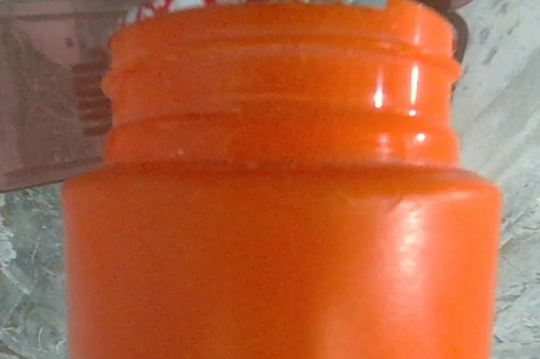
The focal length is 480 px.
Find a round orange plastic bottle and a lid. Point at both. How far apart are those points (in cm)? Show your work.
Round orange plastic bottle: pixel (280, 235), depth ≈ 4.9 cm
Lid: pixel (23, 65), depth ≈ 6.8 cm
Difference across the image ≈ 4.4 cm
Depth difference = 6.8 - 4.9 = 1.9 cm
Total distance = √(difference across the image² + depth difference²) = √(4.4² + 1.9²) = 4.8 cm
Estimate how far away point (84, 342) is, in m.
0.059
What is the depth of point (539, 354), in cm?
12.7
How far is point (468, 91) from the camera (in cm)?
9.4
